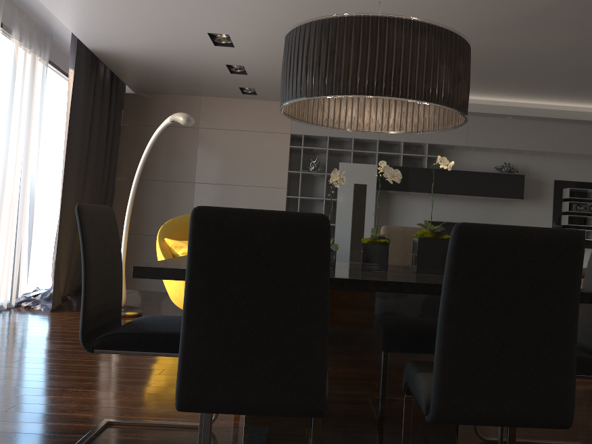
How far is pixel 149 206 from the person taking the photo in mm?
7735

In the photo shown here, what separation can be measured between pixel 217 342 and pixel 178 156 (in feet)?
20.6

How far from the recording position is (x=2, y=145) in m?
5.34

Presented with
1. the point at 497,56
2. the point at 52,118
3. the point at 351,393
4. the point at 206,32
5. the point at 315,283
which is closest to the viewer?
the point at 315,283

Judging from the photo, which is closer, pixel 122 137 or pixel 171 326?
pixel 171 326

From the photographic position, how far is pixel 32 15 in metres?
5.59

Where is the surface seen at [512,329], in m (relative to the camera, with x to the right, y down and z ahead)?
(0.59, 0.30, 1.59)

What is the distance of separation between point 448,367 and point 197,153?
6359mm

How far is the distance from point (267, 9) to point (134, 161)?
398 centimetres

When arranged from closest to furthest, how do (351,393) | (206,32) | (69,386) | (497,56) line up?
(351,393) < (69,386) < (206,32) < (497,56)

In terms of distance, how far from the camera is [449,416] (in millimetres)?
1620

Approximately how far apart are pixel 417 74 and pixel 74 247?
5.18 meters

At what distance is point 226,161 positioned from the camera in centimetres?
761

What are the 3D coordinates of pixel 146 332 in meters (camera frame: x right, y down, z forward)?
(-0.57, 0.42, 2.36)

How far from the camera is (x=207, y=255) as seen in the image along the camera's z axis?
1.61 metres

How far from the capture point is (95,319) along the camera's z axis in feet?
8.00

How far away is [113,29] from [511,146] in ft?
16.2

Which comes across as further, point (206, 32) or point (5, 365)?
point (206, 32)

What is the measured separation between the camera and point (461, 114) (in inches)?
90.7

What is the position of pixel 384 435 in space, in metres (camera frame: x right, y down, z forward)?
(0.37, 0.88, 2.47)

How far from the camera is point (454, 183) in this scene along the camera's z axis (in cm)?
748

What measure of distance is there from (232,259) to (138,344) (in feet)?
3.07
